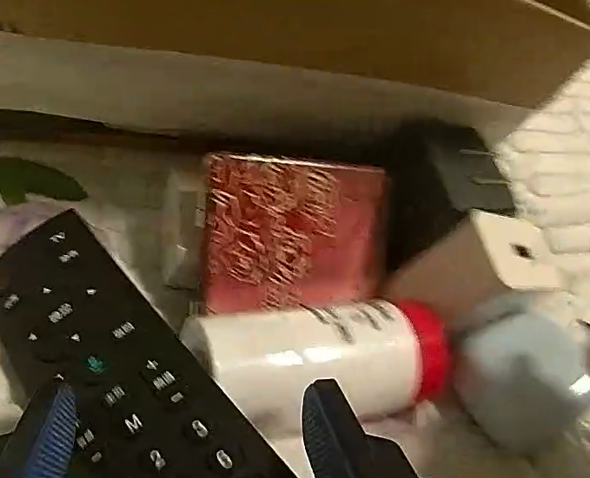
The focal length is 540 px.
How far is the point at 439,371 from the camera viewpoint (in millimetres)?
157

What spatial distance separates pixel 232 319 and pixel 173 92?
0.243 ft

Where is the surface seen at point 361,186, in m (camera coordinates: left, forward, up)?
(-0.023, 0.183, 0.018)

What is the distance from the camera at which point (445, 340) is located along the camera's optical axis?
0.566 feet

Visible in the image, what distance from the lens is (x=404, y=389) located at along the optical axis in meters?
0.153

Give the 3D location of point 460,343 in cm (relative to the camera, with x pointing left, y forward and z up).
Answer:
(-5.6, 17.0, -3.4)

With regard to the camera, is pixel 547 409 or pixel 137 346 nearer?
pixel 137 346

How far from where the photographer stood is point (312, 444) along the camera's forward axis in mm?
108

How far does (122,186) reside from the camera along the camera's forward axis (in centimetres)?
19.4

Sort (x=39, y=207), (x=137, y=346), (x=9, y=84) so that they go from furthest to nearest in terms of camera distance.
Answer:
(x=39, y=207) > (x=9, y=84) > (x=137, y=346)

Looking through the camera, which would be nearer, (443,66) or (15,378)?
(15,378)

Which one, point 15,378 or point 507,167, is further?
point 507,167

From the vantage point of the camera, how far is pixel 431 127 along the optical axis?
186 mm

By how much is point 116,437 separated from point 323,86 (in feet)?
0.392

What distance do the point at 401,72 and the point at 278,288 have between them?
0.262ft

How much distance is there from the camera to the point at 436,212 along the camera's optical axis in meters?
0.175

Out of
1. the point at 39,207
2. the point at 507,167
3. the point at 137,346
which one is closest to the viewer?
the point at 137,346

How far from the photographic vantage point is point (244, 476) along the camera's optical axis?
106mm

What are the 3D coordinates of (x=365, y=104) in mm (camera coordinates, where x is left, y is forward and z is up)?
(-25, 176, 45)

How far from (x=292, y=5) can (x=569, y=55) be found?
9.8 cm

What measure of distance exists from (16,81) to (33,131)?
35 mm

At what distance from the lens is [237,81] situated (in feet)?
0.527

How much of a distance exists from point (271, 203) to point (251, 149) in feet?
0.115
